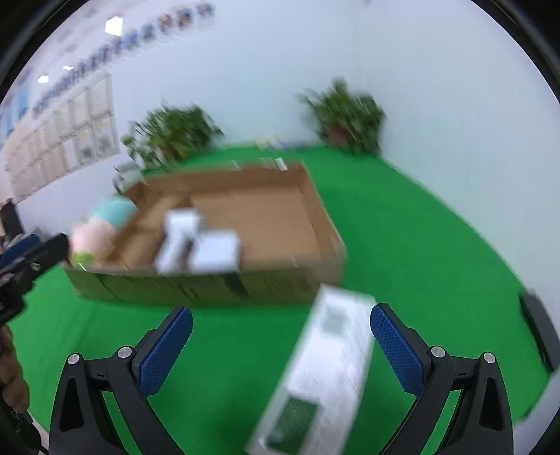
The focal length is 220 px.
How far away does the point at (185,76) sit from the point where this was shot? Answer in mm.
864 millimeters.
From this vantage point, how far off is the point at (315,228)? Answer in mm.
346 millimeters.
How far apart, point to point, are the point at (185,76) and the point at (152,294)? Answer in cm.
127.2 centimeters.
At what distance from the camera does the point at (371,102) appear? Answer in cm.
81.3 centimeters.
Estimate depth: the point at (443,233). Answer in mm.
364 millimeters.
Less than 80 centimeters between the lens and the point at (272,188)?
Yes.
